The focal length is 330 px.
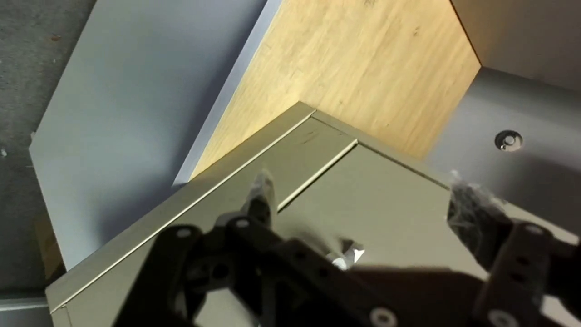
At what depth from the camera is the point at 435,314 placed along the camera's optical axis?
0.080 metres

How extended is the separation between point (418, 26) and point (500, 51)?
0.242m

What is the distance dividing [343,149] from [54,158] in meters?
0.779

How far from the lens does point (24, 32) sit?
929 millimetres

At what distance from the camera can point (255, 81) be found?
429mm

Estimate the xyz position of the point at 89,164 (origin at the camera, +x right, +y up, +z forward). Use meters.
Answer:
(-0.416, -0.001, 0.681)

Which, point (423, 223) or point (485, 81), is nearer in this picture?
point (423, 223)

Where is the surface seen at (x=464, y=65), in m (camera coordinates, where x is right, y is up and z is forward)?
(0.413, 0.237, 0.800)

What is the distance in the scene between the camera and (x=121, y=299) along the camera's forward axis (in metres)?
0.331

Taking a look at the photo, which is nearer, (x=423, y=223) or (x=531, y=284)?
(x=531, y=284)

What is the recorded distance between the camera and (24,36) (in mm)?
932

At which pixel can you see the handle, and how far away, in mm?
(347, 259), 305 mm

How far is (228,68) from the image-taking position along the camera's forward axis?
438 mm

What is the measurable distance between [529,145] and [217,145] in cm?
86.5

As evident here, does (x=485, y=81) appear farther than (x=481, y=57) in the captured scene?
Yes

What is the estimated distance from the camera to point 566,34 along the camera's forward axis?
21.54 inches

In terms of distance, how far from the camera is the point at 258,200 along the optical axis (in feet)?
0.439

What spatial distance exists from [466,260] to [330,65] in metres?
0.332
